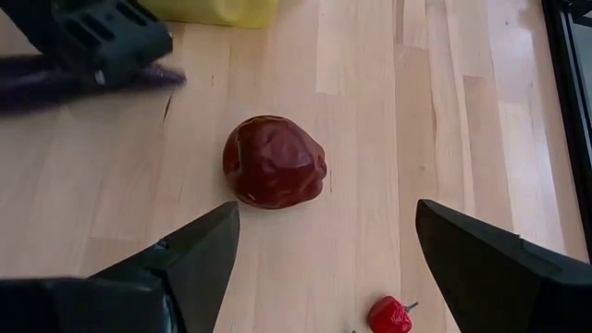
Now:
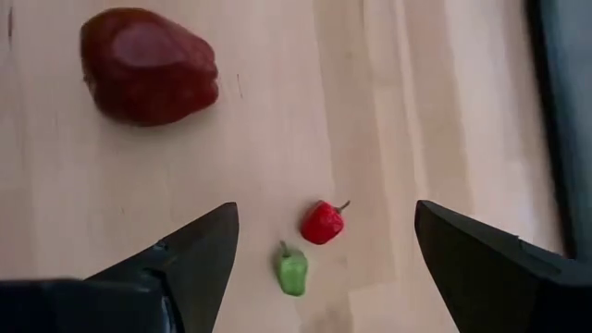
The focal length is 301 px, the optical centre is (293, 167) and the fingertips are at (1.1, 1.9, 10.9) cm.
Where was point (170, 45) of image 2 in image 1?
[303, 151]
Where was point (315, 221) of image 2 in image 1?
[386, 317]
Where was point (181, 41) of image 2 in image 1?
[310, 149]
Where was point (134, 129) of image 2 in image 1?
[250, 209]
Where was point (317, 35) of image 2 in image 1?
[397, 149]
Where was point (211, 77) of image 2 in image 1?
[321, 178]
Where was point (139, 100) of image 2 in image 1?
[270, 189]
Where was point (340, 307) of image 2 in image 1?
out of view
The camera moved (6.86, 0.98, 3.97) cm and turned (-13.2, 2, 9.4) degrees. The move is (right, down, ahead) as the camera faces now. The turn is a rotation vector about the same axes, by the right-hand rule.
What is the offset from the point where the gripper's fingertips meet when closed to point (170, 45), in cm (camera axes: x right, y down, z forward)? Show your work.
Match in image 1: (303, 151)
Lens distortion: small
Corrected for the turn = (303, 151) rotated by (13.2, -2, -9.4) degrees = (284, 79)
Shift in x = 284 - 170 = 114 px
Pixels from centre = 284 - 293 = -9 px
Depth = (focal length * move right - pixels from centre * move ahead) / shift = (301 * 6.86 - (-9) * 3.97) / 114 = (2064.86 - (-35.73)) / 114 = 2100.59 / 114 = 18.4 cm
Right of the camera = (x - centre x) * depth / focal length = (170 - 293) * 18.4 / 301 = -7.5 cm
Down from the camera = (y - centre y) * depth / focal length = (45 - 167) * 18.4 / 301 = -7.5 cm
From the fingertips = (right, down, depth) - fingertips = (-7.5, -7.5, 18.4) - (1.1, 1.9, 10.9) = (-8.6, -9.4, 7.5) cm
Between the fingers? no
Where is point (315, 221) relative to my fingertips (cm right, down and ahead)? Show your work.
Match in image 1: (386, 317)
Lens distortion: small
Corrected for the turn = (386, 317) rotated by (13.2, -2, -9.4) degrees = (384, 223)
Shift in x = 384 - 315 = 69 px
Pixels from centre = 384 - 293 = 91 px
Depth = (focal length * move right - pixels from centre * move ahead) / shift = (301 * 6.86 - 91 * 3.97) / 69 = (2064.86 - 361.27) / 69 = 1703.59 / 69 = 24.7 cm
Right of the camera = (x - centre x) * depth / focal length = (315 - 293) * 24.7 / 301 = 1.8 cm
Down from the camera = (y - centre y) * depth / focal length = (221 - 167) * 24.7 / 301 = 4.4 cm
From the fingertips = (right, down, depth) - fingertips = (1.8, 4.4, 24.7) - (1.1, 1.9, 10.9) = (0.7, 2.5, 13.8) cm
Between the fingers? no
